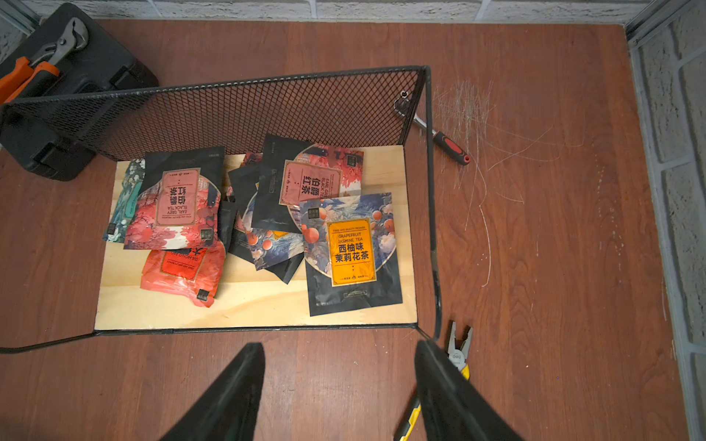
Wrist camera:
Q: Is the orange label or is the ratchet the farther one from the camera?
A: The ratchet
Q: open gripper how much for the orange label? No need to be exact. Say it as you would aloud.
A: Four centimetres
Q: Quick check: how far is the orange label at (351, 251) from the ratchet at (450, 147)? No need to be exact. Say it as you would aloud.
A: Twenty-seven centimetres
